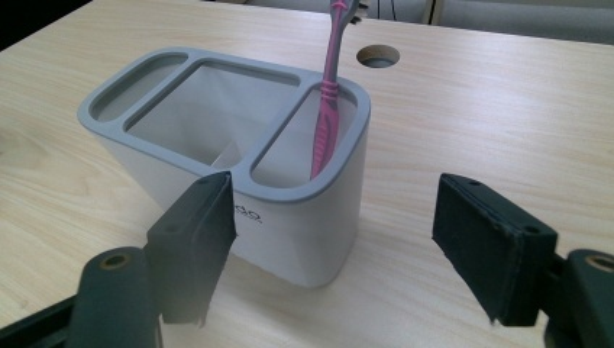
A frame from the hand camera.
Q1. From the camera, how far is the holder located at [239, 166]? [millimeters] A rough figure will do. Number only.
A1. 131

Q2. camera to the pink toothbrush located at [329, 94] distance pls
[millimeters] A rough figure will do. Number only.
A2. 151

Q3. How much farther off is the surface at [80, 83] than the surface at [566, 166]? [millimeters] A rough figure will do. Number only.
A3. 154

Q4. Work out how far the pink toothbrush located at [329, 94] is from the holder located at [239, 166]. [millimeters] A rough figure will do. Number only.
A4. 56

